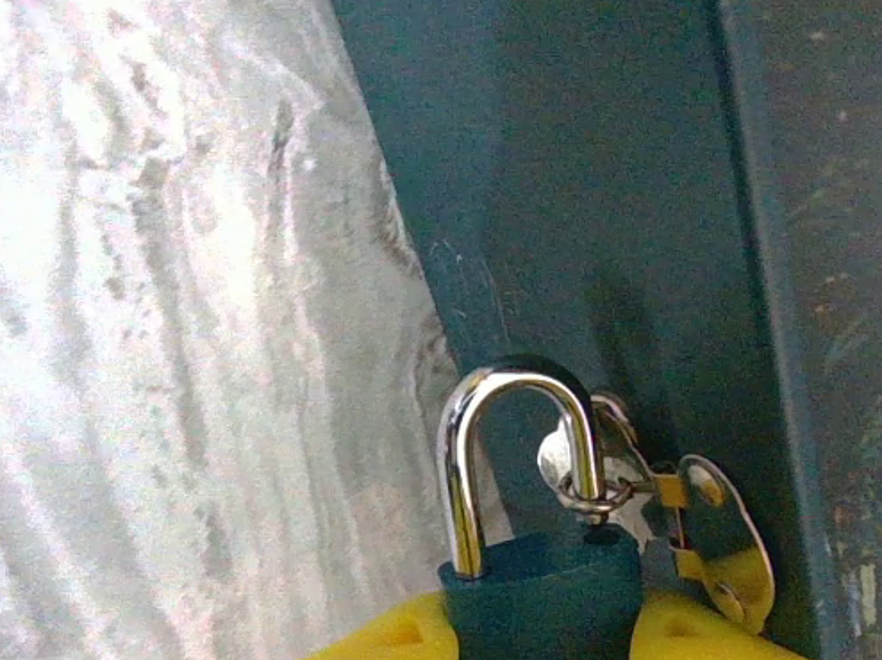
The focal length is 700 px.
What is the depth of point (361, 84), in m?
0.105
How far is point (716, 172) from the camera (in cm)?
5.5
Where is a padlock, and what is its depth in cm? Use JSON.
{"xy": [543, 605], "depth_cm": 7.8}
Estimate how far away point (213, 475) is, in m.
0.106
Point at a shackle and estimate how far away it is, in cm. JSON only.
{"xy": [520, 371], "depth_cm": 7.7}
